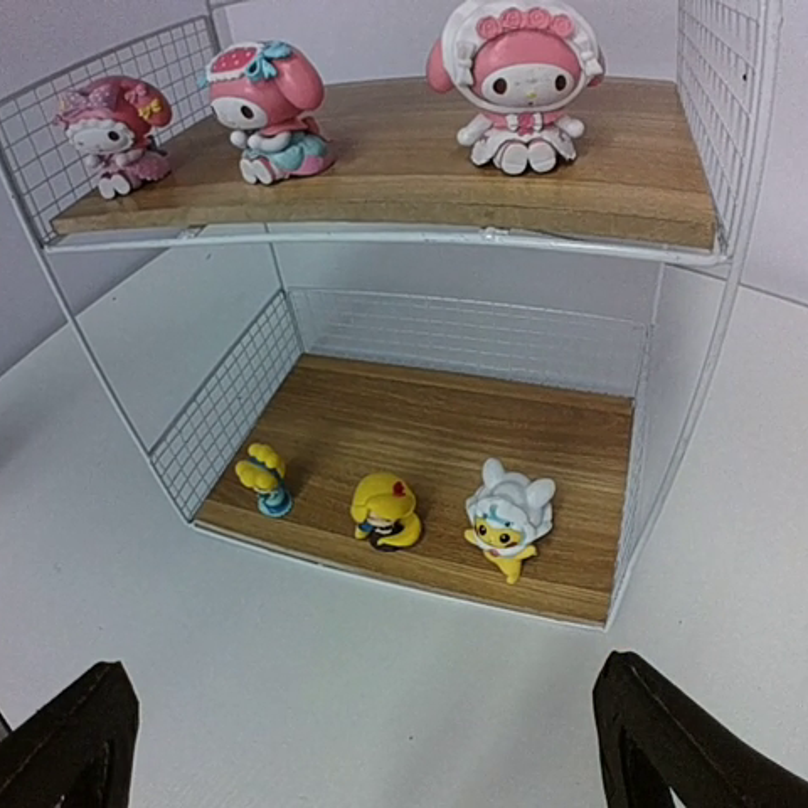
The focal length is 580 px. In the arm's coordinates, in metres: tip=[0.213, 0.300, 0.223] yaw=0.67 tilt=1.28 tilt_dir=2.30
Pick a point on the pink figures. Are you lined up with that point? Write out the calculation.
Pink figures: pixel (270, 106)
Going straight down, the gripper lands: below the image
Error right in the image ≈ -0.022 m
Error up in the image ≈ 0.175 m
Image right, in the arm's axes = (cos(yaw), sin(yaw)) = (cos(0.67), sin(0.67)) = (0.784, 0.621)
Image up, in the arm's axes = (-sin(yaw), cos(yaw)) = (-0.621, 0.784)
Move = error right × image right + error up × image up = -0.022 × (0.784, 0.621) + 0.175 × (-0.621, 0.784) = (-0.126, 0.124) m
New position = tip + move = (0.213, 0.300) + (-0.126, 0.124) = (0.087, 0.424) m
Distance to move = √((-0.126)² + 0.124²) = 0.177 m
Lined up (within 0.02 m)? 0.177 ≥ 0.02, so no
